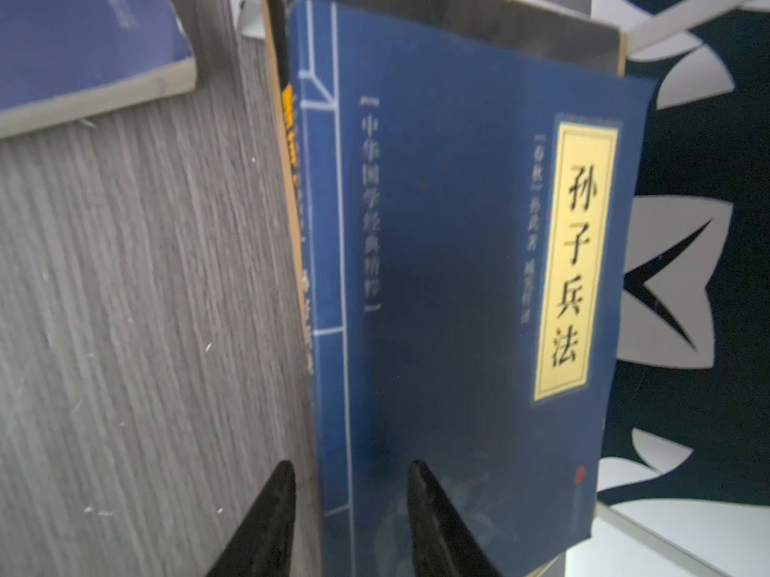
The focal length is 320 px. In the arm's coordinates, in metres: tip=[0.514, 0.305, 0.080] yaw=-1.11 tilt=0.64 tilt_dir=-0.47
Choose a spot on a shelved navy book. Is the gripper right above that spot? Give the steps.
Shelved navy book: pixel (462, 299)
Going straight down, the gripper lands at: (350, 477)
Gap right in the image ~ 0.038 m
Gap up in the image ~ 0.047 m
Image right, in the arm's axes = (cos(yaw), sin(yaw)) = (cos(-1.11), sin(-1.11)) = (0.445, -0.896)
Image up, in the arm's axes = (-sin(yaw), cos(yaw)) = (0.896, 0.445)
Move = gap right * image right + gap up * image up = 0.038 * (0.445, -0.896) + 0.047 * (0.896, 0.445) = (0.059, -0.013) m
New position = tip + move = (0.514, 0.305) + (0.059, -0.013) = (0.573, 0.292) m
Length of the move = sqrt(0.059**2 + (-0.013)**2) = 0.060 m
Lined up (within 0.02 m)? 0.060 >= 0.02, so no
